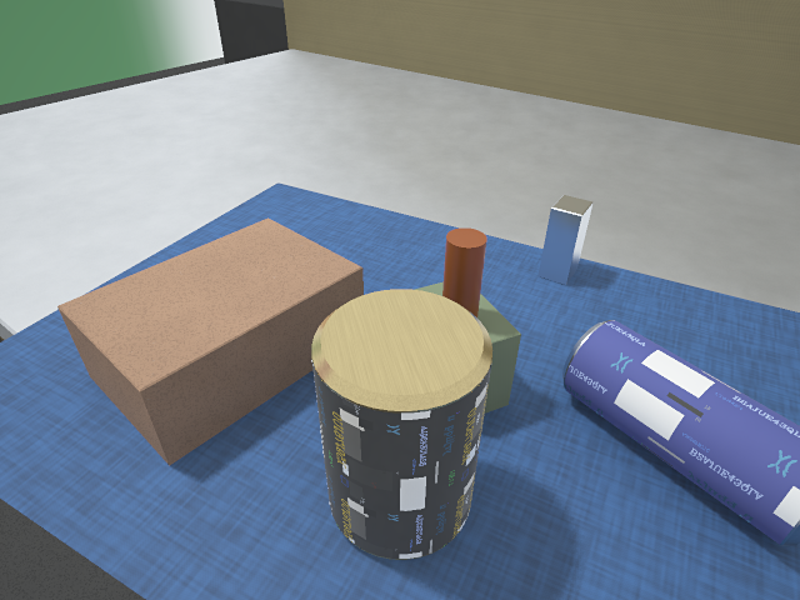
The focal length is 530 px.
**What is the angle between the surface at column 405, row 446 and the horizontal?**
Approx. 90 deg.

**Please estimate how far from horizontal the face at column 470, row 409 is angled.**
Approx. 90 deg.

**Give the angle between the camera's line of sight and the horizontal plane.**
Approx. 36 deg.

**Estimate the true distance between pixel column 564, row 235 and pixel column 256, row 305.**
Approx. 24.3 centimetres.

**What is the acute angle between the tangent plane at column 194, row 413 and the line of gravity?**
Approx. 0 deg.

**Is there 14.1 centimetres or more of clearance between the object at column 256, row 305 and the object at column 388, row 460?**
Nope.

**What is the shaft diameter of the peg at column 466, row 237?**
Approx. 2.1 centimetres.

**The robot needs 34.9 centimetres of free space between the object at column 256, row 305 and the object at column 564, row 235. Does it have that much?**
Nope.

